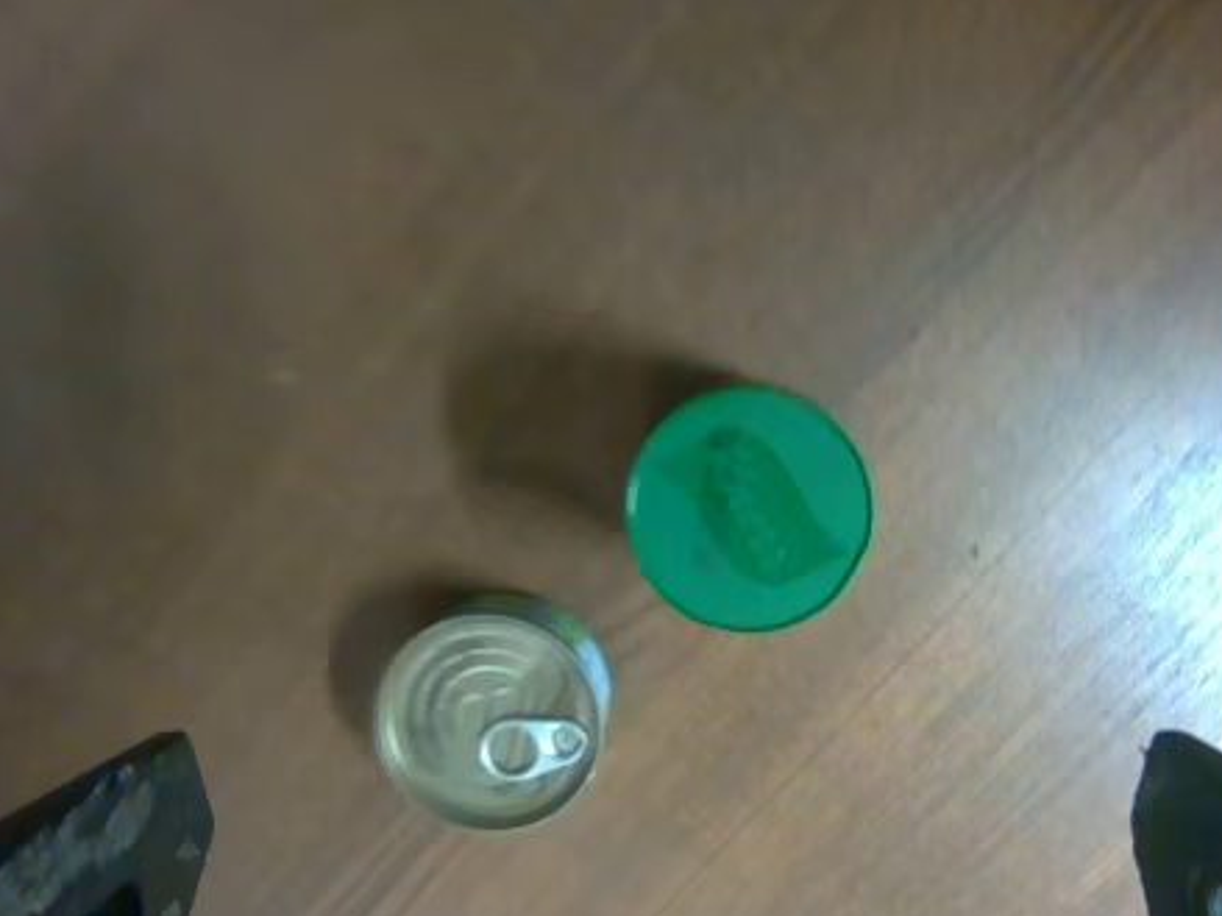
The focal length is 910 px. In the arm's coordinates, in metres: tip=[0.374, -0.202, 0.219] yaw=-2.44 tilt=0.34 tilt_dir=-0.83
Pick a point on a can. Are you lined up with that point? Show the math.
Can: pixel (496, 680)
Going straight down, the gripper lands at: (688, 536)
Offset right in the picture ≈ -0.063 m
Offset up in the picture ≈ -0.058 m
Picture right, in the arm's axes = (cos(yaw), sin(yaw)) = (cos(-2.44), sin(-2.44)) = (-0.764, -0.645)
Picture up, in the arm's axes = (-sin(yaw), cos(yaw)) = (0.645, -0.764)
Move = offset right * picture right + offset up * picture up = -0.063 * (-0.764, -0.645) + (-0.058) * (0.645, -0.764) = (0.011, 0.085) m
New position = tip + move = (0.374, -0.202) + (0.011, 0.085) = (0.385, -0.117) m
Distance to move = sqrt(0.011^2 + 0.085^2) = 0.086 m
Lined up (within 0.02 m)? 0.086 >= 0.02, so no
